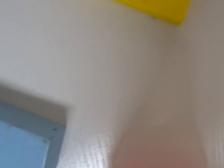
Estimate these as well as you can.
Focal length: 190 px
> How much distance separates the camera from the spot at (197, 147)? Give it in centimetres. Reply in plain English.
In camera coordinates, the spot at (197, 147) has a depth of 9.3cm.
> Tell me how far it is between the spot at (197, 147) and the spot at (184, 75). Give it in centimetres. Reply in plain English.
Measured point to point, the spot at (197, 147) and the spot at (184, 75) are 3.8cm apart.
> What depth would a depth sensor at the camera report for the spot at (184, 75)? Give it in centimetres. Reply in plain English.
From the viewpoint of this photo, the spot at (184, 75) is 9.0cm away.
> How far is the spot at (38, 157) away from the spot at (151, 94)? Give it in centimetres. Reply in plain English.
distance from the spot at (38, 157) to the spot at (151, 94) is roughly 6.3cm
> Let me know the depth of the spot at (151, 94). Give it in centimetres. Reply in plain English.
The distance from the camera to the spot at (151, 94) is 9.5cm.
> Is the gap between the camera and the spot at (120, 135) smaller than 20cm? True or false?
true
